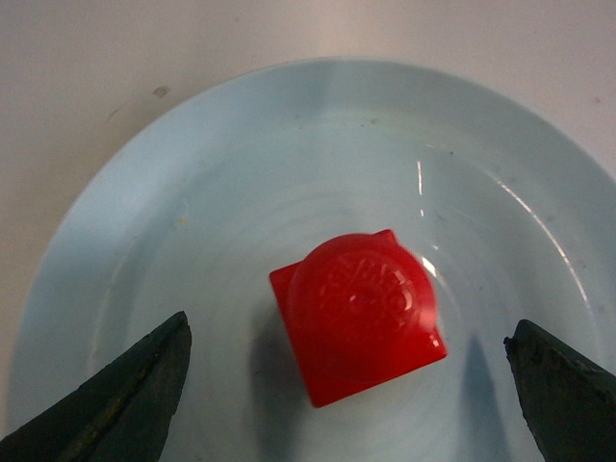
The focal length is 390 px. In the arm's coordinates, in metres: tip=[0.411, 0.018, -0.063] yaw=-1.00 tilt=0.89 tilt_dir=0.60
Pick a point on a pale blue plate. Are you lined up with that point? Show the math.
Pale blue plate: at (292, 156)
Where the gripper would land, going straight down: (350, 327)
Error right in the picture ~ -0.020 m
Error up in the picture ~ 0.063 m
Picture right, in the arm's axes = (cos(yaw), sin(yaw)) = (cos(-1.00), sin(-1.00)) = (0.540, -0.841)
Picture up, in the arm's axes = (-sin(yaw), cos(yaw)) = (0.841, 0.540)
Move = error right * picture right + error up * picture up = -0.020 * (0.540, -0.841) + 0.063 * (0.841, 0.540) = (0.042, 0.051) m
New position = tip + move = (0.411, 0.018) + (0.042, 0.051) = (0.453, 0.069) m
Length of the move = sqrt(0.042**2 + 0.051**2) = 0.066 m
Lined up (within 0.02 m)? 0.066 >= 0.02, so no
